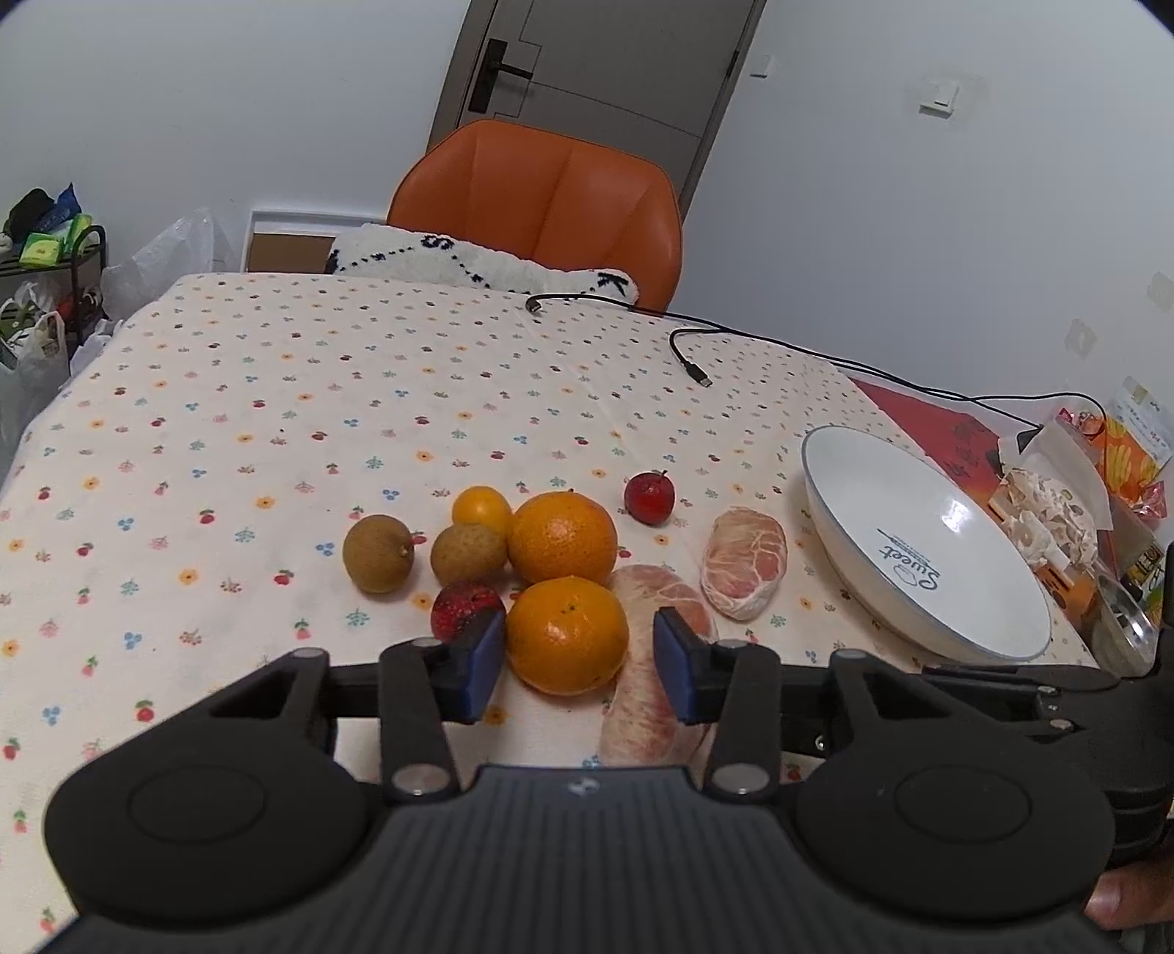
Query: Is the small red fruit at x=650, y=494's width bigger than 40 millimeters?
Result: no
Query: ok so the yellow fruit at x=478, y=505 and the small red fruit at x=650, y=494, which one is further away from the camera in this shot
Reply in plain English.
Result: Between the yellow fruit at x=478, y=505 and the small red fruit at x=650, y=494, the object deeper in the scene is the small red fruit.
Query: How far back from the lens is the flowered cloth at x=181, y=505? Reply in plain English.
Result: The estimated depth of the flowered cloth at x=181, y=505 from the camera is 18.0 centimeters.
